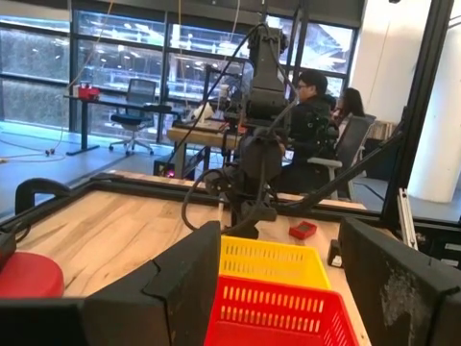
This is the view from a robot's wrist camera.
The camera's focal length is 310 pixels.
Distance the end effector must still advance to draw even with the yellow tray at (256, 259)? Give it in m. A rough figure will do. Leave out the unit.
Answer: 0.30
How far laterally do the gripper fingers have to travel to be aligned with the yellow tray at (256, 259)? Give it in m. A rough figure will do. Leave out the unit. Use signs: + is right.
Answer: -0.01
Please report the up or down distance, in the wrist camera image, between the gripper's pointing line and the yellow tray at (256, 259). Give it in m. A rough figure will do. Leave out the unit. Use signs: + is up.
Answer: -0.22
